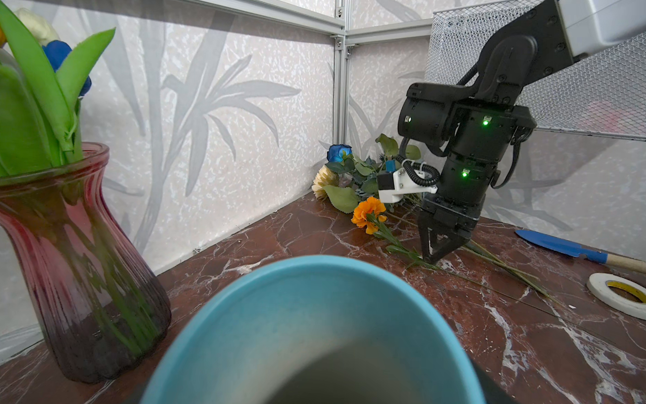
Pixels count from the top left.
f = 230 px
Input: Relative to the camera, is pixel (431, 90) farther off than the orange marigold at (367, 209)?
Output: No
Input: How much further from the camera does the blue trowel at (565, 248) appear to be than pixel (582, 92)? Round it.
Output: 6 cm
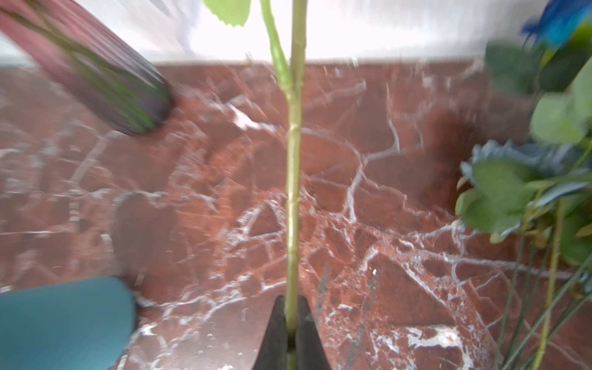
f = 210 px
Input: Relative to the camera, is pixel (511, 334) farther off than pixel (479, 41)?
Output: No
Input: How much further from the camera does pixel (138, 143) appear to be than pixel (249, 199)? Round it.
Output: 5 cm
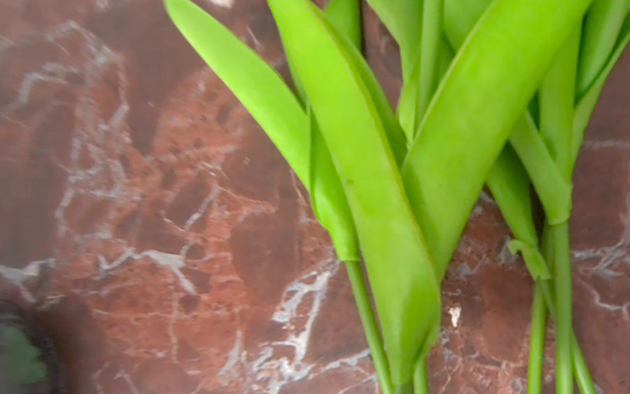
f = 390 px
Input: Relative to the camera, is pixel (103, 171) farther off than pixel (203, 384)?
Output: Yes
